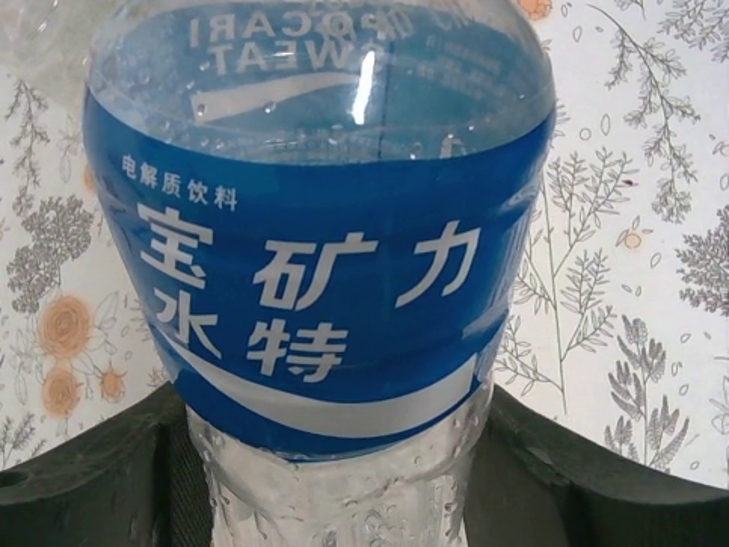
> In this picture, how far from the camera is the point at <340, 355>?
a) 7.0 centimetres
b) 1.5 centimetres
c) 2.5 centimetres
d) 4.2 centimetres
a) 7.0 centimetres
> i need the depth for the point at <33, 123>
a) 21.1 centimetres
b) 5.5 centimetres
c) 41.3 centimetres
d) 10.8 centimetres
c) 41.3 centimetres
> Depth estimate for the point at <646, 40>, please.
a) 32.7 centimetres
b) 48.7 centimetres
a) 32.7 centimetres
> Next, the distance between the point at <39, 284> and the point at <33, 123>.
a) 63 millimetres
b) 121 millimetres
b) 121 millimetres
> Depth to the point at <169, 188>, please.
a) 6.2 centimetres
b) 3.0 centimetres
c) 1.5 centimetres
a) 6.2 centimetres
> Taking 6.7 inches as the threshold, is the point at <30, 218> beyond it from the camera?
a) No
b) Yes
b) Yes
